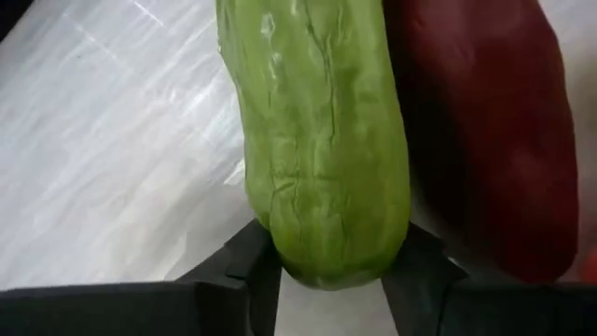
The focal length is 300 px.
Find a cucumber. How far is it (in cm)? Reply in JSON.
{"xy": [305, 54], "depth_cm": 6.8}
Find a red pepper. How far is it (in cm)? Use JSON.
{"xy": [476, 52], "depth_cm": 7.9}
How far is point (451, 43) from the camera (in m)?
0.080
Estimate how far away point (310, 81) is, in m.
0.069
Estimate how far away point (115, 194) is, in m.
0.125
